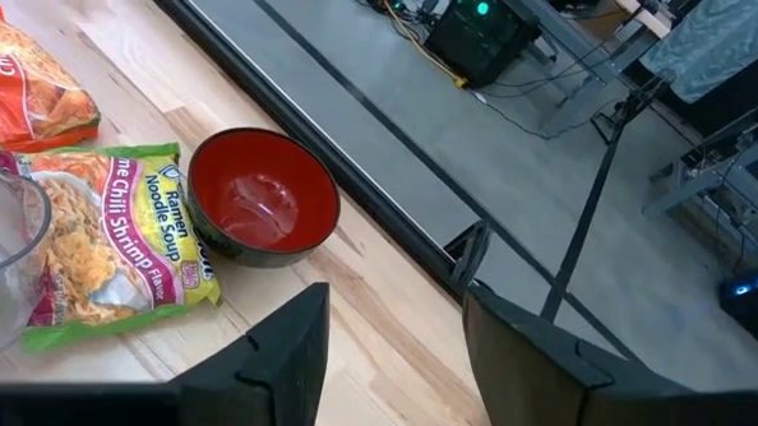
the red bowl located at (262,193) forward distance from tips along the tool axis ... 23 cm.
the red bowl left or right of hand ... Left.
